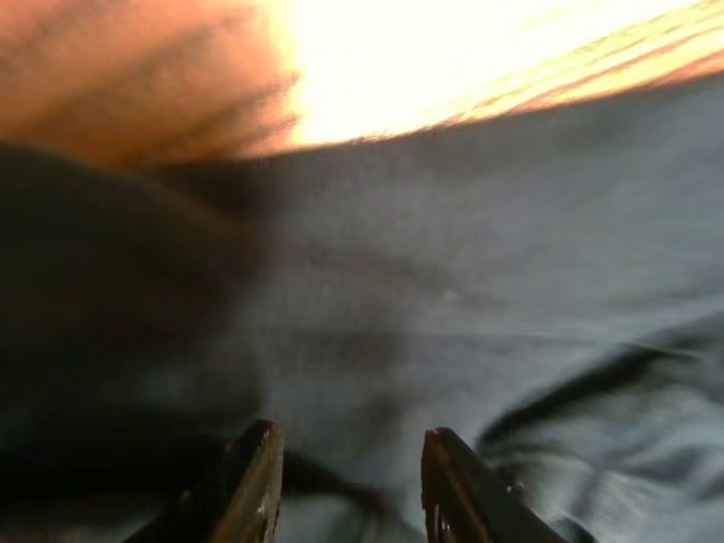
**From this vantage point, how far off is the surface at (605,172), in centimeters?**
Depth: 11.8 cm.

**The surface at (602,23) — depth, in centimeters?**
That's 10.5 cm.

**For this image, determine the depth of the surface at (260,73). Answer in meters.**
0.095 m, roughly.

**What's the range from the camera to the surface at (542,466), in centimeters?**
It's 13.7 cm away.

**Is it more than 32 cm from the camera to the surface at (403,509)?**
No.

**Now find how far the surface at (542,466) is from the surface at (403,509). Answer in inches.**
Roughly 1.6 in in a straight line.

